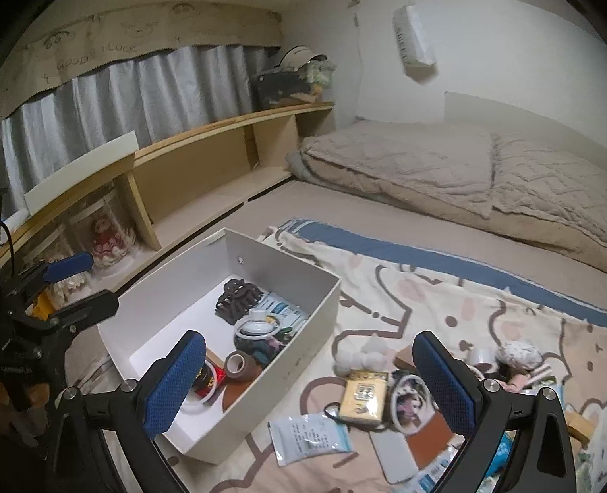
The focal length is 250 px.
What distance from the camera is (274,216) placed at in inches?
29.41

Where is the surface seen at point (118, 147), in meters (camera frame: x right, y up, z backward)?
(-0.411, 0.228, -0.397)

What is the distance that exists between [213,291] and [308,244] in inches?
9.18

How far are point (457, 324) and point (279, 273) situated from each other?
32.4cm

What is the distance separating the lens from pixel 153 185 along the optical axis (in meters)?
0.799

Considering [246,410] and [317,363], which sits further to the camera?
[317,363]

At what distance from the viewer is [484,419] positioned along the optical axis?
0.047m

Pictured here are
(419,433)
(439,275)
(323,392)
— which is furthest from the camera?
(439,275)

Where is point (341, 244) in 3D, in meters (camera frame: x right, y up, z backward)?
(0.089, 0.004, -0.576)

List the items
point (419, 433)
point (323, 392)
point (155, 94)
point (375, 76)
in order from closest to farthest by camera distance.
point (419, 433) → point (323, 392) → point (155, 94) → point (375, 76)

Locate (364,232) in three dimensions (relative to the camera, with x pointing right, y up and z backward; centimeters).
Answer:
(16.3, 4.0, -64.4)

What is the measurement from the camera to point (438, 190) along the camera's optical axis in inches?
26.30

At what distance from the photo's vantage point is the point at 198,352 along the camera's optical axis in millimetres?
100

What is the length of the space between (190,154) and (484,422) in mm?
1120

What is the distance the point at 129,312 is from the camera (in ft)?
1.061

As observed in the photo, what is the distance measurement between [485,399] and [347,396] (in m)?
0.239

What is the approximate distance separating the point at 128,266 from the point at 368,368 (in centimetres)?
65.5

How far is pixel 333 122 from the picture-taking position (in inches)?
43.00

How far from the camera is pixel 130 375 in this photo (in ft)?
0.848

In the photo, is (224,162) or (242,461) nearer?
(242,461)

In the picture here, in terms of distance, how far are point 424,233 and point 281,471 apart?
0.624m

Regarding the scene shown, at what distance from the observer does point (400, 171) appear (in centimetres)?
72.5

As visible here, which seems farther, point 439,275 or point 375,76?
point 375,76
